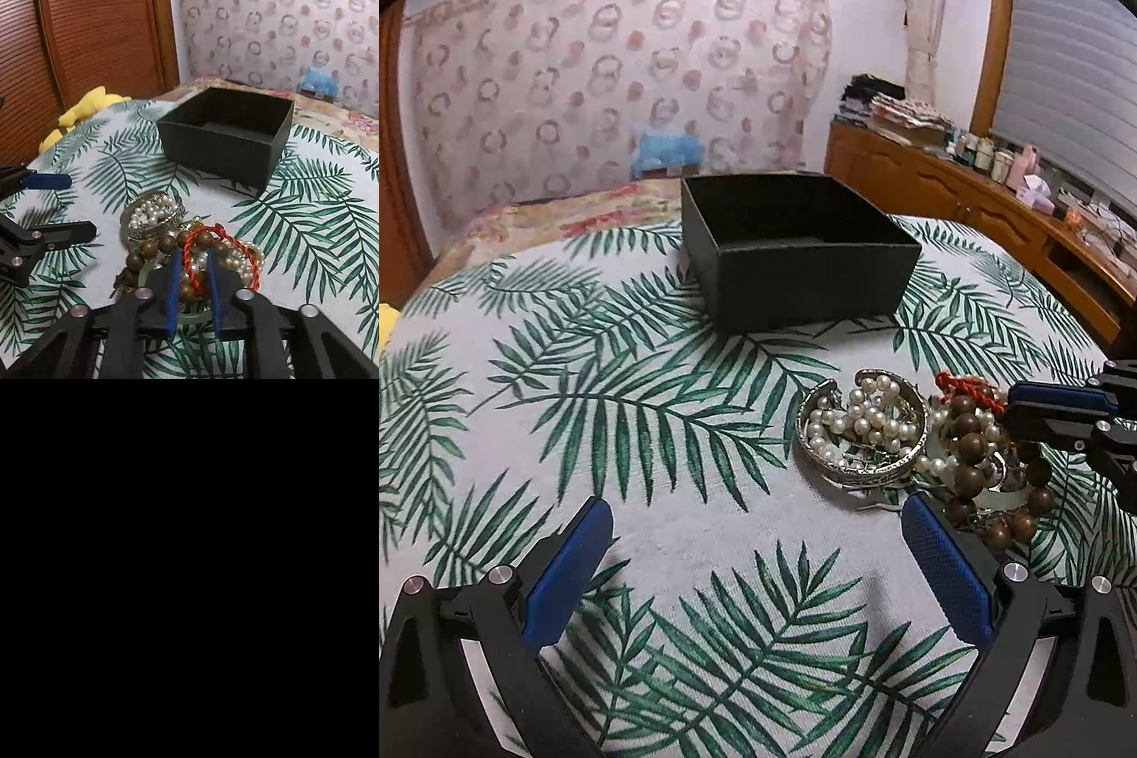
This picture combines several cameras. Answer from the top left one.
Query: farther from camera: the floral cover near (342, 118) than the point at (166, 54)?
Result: no
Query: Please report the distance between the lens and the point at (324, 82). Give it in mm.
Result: About 1409 mm from the camera.
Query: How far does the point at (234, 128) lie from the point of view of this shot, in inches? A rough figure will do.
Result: I'd say 12 in.
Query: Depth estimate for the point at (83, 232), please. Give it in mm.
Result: Around 142 mm.
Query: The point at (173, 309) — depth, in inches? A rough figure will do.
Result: It's about 3 in away.
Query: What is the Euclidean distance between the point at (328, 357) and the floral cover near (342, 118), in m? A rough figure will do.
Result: About 1.32 m.
